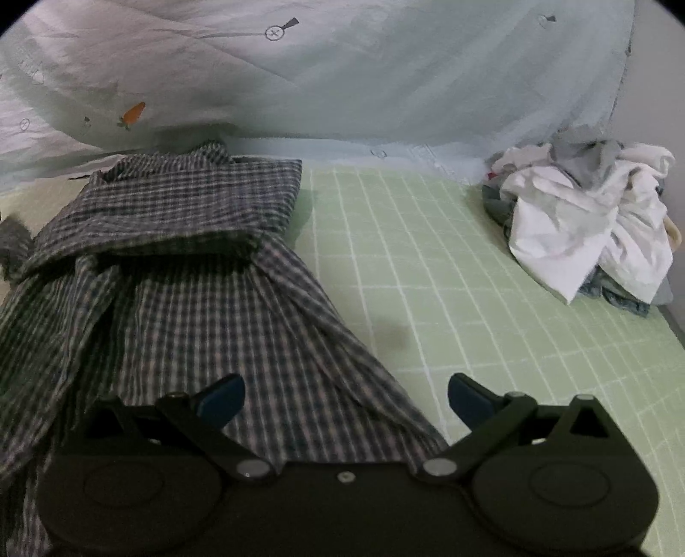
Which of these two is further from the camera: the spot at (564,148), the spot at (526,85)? the spot at (526,85)
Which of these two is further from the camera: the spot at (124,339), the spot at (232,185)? the spot at (232,185)
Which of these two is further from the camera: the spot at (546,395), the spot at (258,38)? the spot at (258,38)
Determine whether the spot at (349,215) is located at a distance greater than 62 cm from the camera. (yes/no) no
